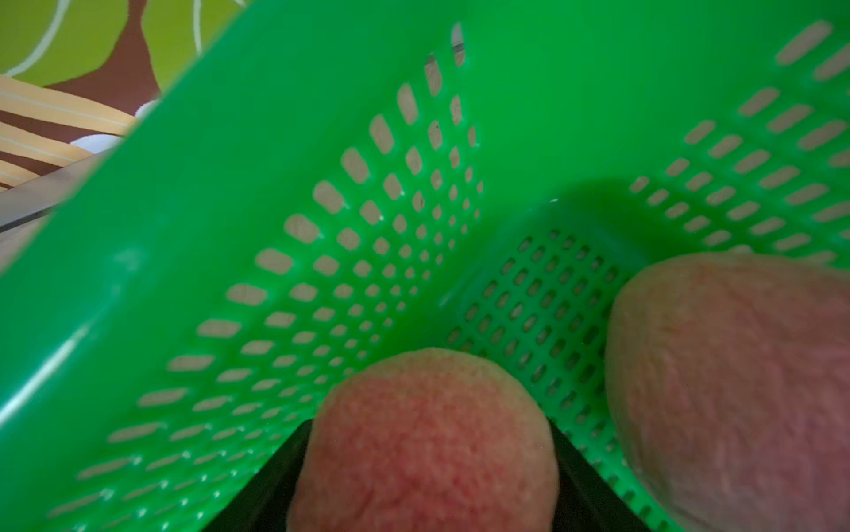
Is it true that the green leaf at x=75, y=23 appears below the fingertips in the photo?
No
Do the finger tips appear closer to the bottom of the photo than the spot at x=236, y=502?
No
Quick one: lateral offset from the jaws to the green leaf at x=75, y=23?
Left 15.6 cm
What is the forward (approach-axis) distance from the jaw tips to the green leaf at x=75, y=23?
9.9 cm
